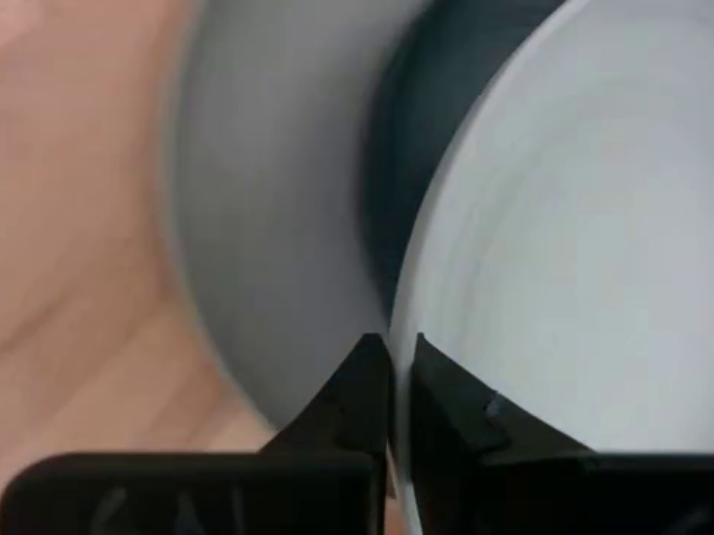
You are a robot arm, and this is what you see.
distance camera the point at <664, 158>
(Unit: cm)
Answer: 13.8 cm
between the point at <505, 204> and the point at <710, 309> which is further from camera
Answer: the point at <710, 309>
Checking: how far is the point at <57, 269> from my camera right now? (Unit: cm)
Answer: 13.3 cm
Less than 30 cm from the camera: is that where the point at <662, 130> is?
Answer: yes
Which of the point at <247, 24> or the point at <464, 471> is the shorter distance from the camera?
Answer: the point at <464, 471>
